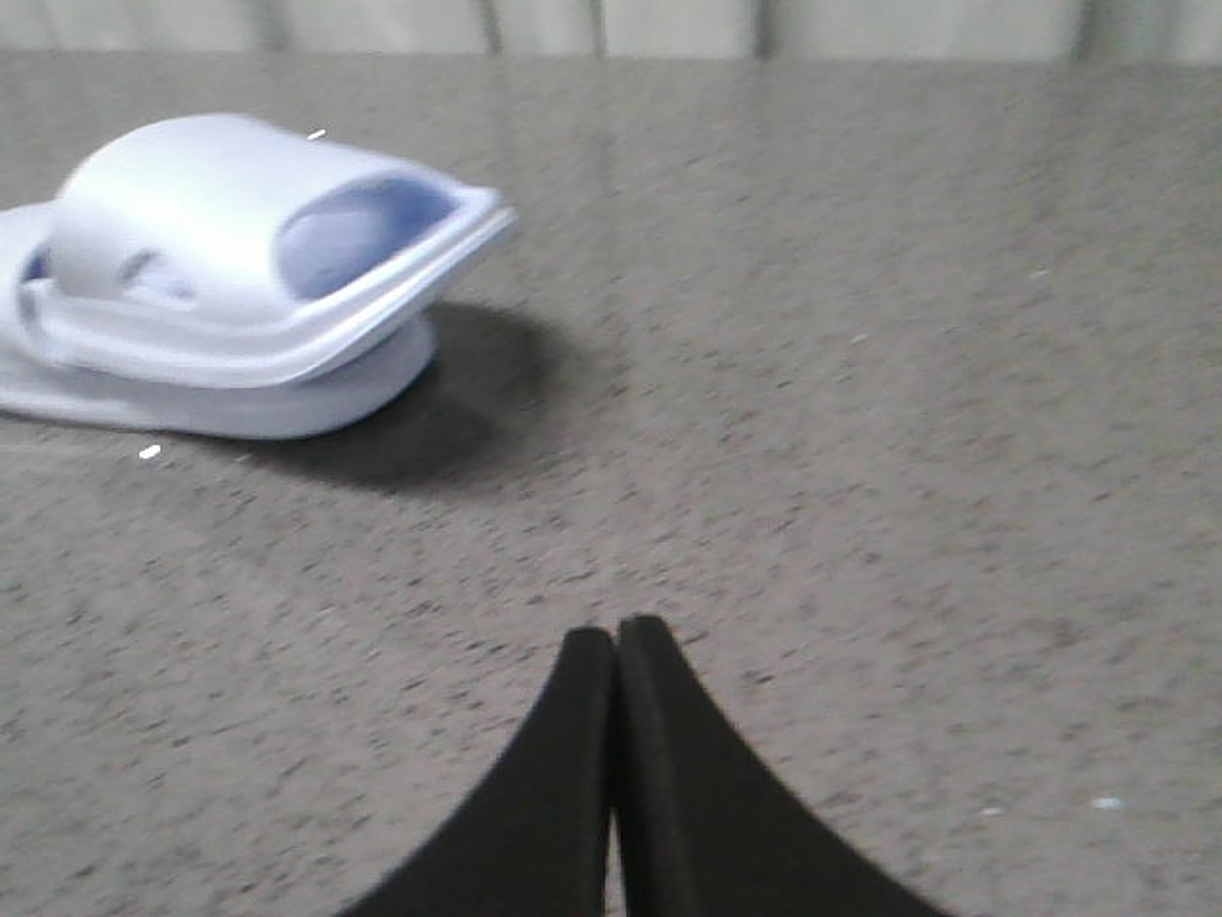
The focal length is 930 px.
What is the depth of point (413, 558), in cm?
27.6
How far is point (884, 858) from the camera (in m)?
0.196
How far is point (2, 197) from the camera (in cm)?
51.7
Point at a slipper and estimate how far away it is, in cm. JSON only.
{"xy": [231, 276], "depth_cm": 25.4}
